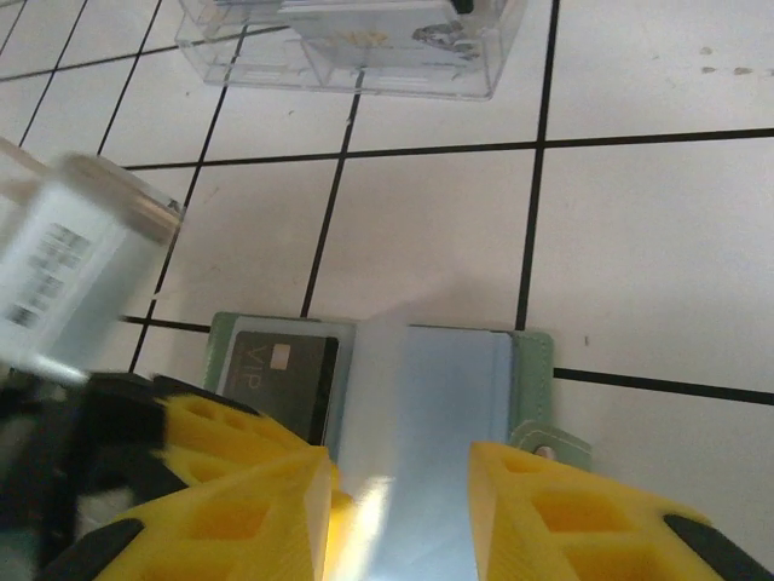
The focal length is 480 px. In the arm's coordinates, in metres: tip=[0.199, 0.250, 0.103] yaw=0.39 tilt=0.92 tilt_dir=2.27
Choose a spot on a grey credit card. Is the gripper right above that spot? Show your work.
Grey credit card: pixel (281, 374)
Where the gripper would land: (491, 481)
Offset right in the image ≈ -0.084 m
Offset up in the image ≈ 0.045 m
Image right, in the arm's axes = (cos(yaw), sin(yaw)) = (cos(0.39), sin(0.39)) = (0.925, 0.380)
Image up, in the arm's axes = (-sin(yaw), cos(yaw)) = (-0.380, 0.925)
Move = offset right × image right + offset up × image up = -0.084 × (0.925, 0.380) + 0.045 × (-0.380, 0.925) = (-0.095, 0.010) m
Target = tip + move = (0.199, 0.250) + (-0.095, 0.010) = (0.104, 0.260) m
Distance to move = √((-0.095)² + 0.010²) = 0.096 m
Lined up (within 0.02 m)? 0.096 ≥ 0.02, so no
